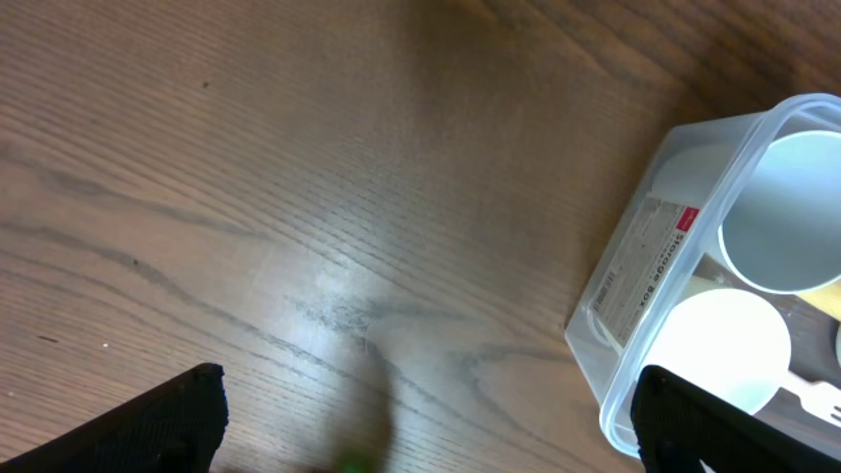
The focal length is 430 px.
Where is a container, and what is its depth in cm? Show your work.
Location: (664, 237)
Opposite edges: (599, 420), (763, 112)
Size in pixels = √((763 − 599)² + (420 − 112)²) = 349 px
Real size ≈ 16.2 cm
Depth = focal length × real size / size in pixels = 430 × 16.2 / 349 = 20.0 cm
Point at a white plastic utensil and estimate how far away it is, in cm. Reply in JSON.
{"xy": [819, 394], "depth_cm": 30.7}
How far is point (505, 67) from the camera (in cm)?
26.1
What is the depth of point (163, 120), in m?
0.266
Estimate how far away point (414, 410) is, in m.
0.318
